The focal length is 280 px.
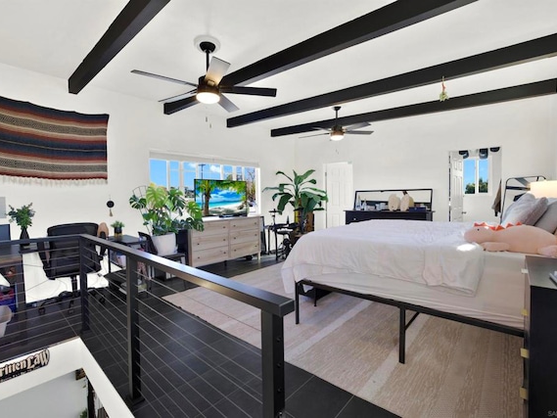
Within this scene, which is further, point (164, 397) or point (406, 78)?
point (406, 78)

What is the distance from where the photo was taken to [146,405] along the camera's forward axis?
5.43ft

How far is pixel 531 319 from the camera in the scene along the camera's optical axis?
1.05 metres

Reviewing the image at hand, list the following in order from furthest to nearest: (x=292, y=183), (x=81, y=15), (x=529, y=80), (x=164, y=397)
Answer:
(x=292, y=183) → (x=529, y=80) → (x=81, y=15) → (x=164, y=397)

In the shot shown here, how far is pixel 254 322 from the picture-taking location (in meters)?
2.83

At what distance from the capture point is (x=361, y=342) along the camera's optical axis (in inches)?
91.9

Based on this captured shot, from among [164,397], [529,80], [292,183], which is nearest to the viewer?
[164,397]

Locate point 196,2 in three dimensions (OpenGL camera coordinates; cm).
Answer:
(-61, 155, -210)

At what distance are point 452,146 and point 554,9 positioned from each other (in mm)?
2910

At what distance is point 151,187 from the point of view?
4.03 m

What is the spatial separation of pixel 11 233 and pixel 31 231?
20 cm

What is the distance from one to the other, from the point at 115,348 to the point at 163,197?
224cm

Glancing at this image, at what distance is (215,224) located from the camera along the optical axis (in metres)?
4.72

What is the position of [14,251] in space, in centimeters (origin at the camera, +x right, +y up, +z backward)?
(-245, -39, -264)

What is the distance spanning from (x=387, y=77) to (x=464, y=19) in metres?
1.24

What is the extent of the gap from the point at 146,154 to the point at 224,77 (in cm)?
186

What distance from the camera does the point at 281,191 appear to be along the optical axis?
608cm

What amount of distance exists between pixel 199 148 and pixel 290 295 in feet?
10.5

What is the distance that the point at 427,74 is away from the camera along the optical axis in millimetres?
3225

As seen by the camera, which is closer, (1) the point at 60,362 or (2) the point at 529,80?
(1) the point at 60,362

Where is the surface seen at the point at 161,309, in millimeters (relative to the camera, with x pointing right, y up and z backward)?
(-1308, -1127, -3139)

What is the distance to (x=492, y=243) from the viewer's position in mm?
1943

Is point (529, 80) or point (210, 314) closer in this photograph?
point (210, 314)
